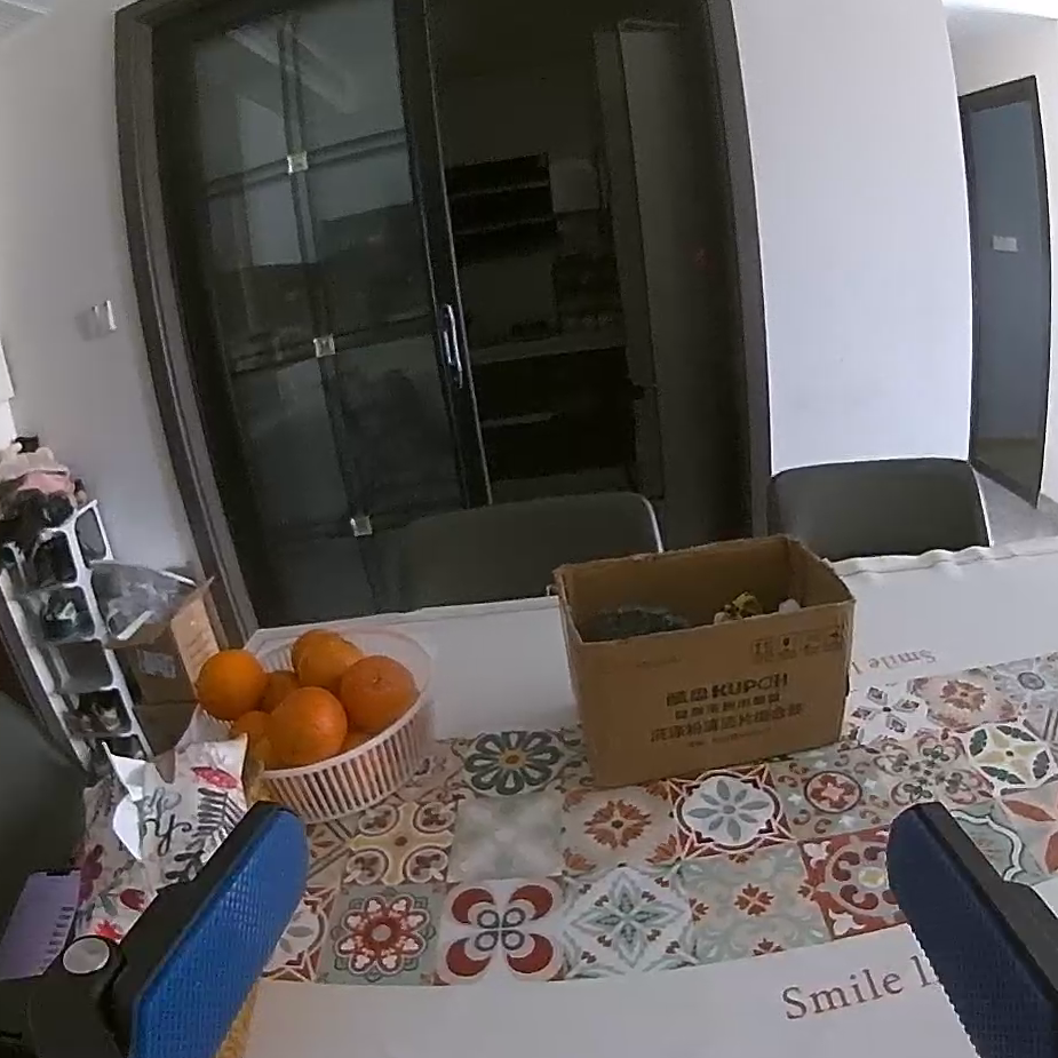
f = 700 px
**Question:** Looking at the cardboard box at (x=709, y=695), how wide is it? (in mm)
**Answer:** 233mm

**Question:** How far from the cardboard box at (x=709, y=695) is the white basket at (x=360, y=778)? (in mm)
**Answer:** 309mm

